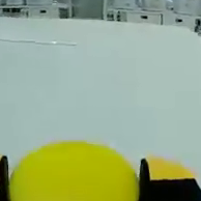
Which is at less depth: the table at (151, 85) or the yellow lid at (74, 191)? the yellow lid
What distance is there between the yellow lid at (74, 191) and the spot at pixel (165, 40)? 68.5cm
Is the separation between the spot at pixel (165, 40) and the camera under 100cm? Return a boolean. true
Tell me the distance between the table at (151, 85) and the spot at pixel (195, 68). 15.0cm
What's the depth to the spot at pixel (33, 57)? 42.7cm
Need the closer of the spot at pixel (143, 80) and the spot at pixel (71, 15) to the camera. the spot at pixel (143, 80)
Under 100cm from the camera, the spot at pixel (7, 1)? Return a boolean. false
